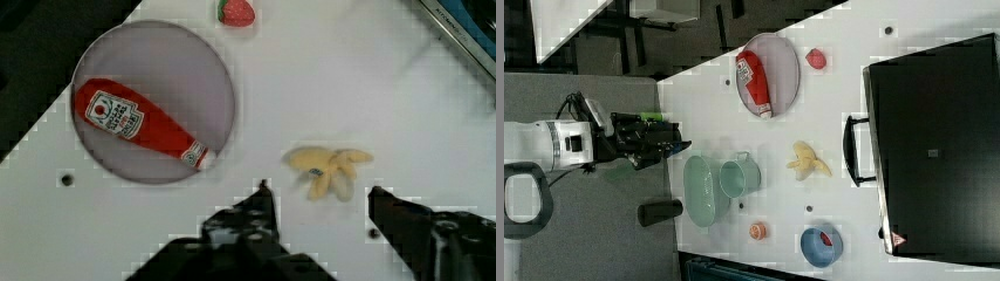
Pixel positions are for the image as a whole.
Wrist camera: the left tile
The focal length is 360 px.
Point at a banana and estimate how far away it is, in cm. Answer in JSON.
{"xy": [326, 169], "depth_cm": 57.4}
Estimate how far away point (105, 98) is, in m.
0.495
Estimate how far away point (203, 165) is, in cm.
54.6
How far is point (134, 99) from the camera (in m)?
0.506
